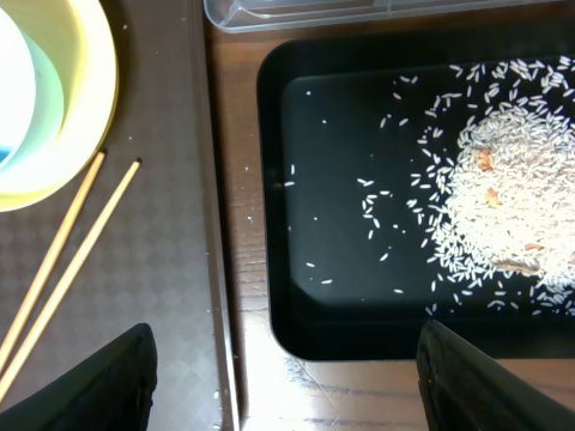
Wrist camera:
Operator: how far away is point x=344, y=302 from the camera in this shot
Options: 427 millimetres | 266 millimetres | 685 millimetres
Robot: 266 millimetres
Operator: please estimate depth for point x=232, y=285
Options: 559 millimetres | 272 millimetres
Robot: 272 millimetres
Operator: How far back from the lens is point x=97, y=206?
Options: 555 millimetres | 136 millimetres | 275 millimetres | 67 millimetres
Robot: 275 millimetres
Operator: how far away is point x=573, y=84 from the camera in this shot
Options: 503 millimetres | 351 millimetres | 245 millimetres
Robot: 245 millimetres
